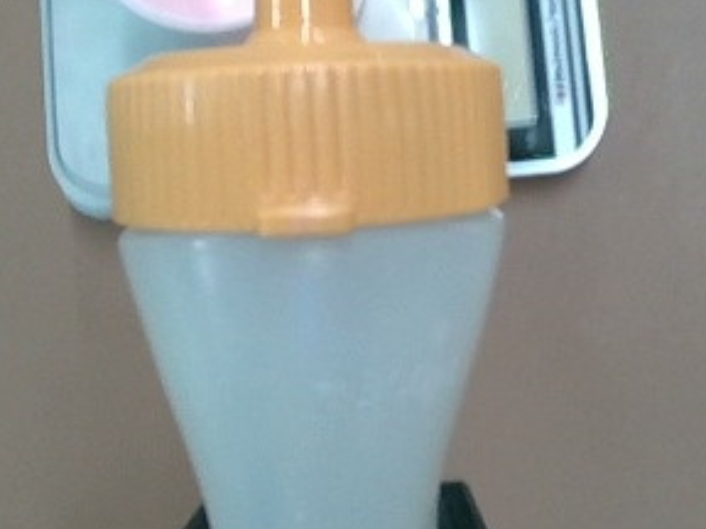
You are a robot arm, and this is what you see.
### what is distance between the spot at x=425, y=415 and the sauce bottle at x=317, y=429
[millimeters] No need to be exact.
Straight line: 14 mm.

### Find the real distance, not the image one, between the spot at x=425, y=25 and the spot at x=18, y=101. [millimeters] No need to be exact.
The distance is about 174 mm.

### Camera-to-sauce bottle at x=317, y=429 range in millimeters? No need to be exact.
Roughly 112 mm from the viewpoint.

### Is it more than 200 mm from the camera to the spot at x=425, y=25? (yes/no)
yes

